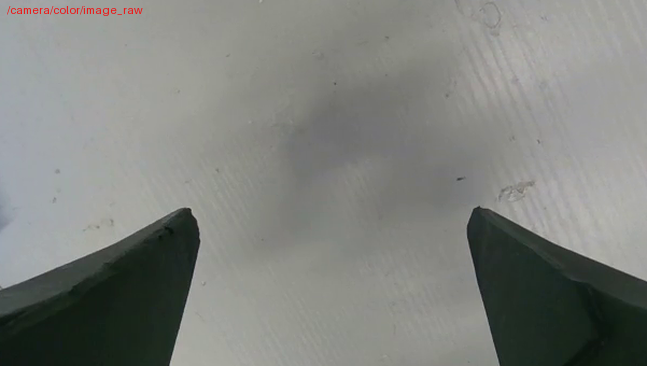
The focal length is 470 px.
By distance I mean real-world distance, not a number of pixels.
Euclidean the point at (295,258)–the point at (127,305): 138 mm
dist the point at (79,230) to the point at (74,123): 59 mm
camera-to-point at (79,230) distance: 258 mm
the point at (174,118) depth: 233 mm
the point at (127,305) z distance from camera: 103 mm
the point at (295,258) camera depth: 237 mm
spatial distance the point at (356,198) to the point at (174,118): 99 mm
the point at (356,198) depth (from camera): 224 mm
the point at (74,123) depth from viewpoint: 244 mm
